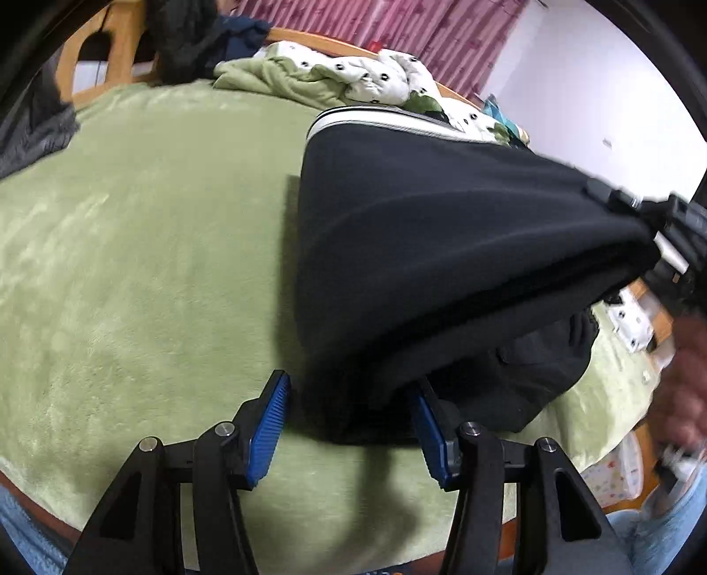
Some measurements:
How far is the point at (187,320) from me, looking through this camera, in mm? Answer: 125 mm.
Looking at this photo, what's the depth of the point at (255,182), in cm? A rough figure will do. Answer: 24 cm.
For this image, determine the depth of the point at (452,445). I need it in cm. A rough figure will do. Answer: 7 cm.
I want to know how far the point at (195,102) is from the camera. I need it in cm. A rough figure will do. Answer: 40 cm.
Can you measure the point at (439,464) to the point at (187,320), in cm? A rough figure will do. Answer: 13 cm.
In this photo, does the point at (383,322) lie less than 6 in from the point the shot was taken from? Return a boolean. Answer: True
